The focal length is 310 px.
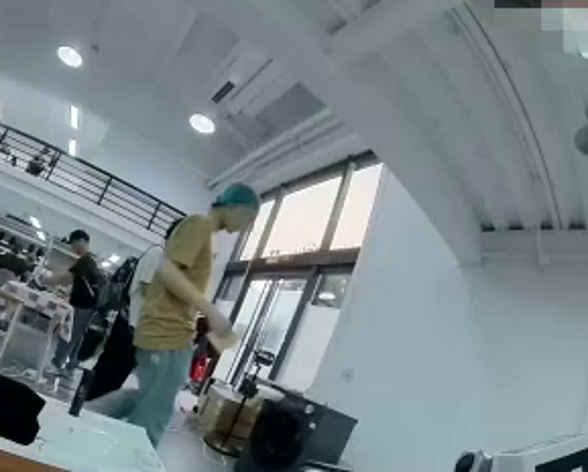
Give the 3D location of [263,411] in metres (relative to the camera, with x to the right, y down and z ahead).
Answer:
(-0.168, 1.432, 2.314)

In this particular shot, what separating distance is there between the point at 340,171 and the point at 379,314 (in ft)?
9.56

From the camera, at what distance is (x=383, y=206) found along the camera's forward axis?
12.755 feet

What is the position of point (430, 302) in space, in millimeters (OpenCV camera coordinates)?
(1248, 530, 2895)

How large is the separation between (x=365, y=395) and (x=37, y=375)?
2.97m

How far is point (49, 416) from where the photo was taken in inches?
24.62

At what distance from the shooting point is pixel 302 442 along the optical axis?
6.423 feet

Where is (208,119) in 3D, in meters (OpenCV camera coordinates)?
(-1.509, -2.340, 6.054)

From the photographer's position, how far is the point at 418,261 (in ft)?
10.55

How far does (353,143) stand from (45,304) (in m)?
4.79

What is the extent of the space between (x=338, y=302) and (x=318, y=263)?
28.60 inches

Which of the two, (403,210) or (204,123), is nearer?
(403,210)

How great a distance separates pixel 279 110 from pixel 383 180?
8.700 ft

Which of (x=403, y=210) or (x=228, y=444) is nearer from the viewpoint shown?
(x=228, y=444)

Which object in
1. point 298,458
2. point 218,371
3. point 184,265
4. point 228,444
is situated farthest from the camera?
point 218,371

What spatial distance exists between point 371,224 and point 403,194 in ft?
1.62

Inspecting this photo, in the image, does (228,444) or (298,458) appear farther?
(228,444)

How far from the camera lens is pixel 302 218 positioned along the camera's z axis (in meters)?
5.61

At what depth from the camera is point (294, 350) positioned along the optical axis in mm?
4047

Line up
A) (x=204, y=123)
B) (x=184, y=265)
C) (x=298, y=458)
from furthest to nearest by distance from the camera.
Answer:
(x=204, y=123), (x=298, y=458), (x=184, y=265)

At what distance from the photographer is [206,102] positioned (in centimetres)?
603.0

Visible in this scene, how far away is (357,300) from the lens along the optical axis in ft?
11.21

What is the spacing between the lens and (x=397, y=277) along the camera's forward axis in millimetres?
3264
